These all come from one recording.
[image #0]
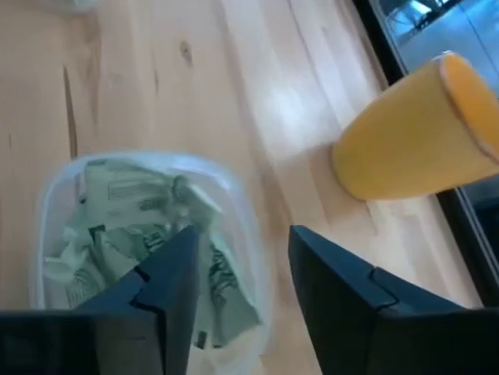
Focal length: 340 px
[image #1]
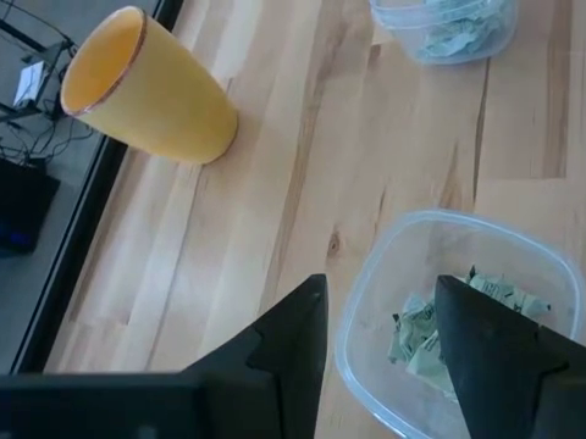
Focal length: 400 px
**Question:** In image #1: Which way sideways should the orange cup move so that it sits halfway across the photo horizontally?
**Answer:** Right

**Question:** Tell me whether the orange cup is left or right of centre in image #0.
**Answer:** Right

